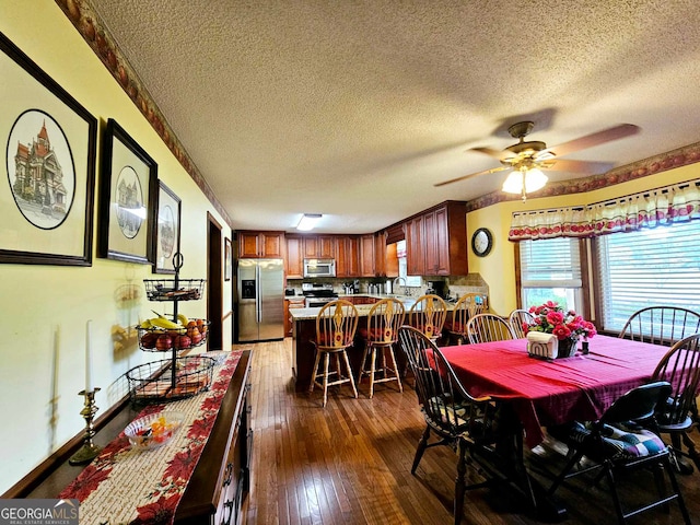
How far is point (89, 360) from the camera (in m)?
0.931
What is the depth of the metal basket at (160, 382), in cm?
135.4
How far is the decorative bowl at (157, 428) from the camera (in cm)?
91.7
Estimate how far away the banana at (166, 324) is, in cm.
124.7
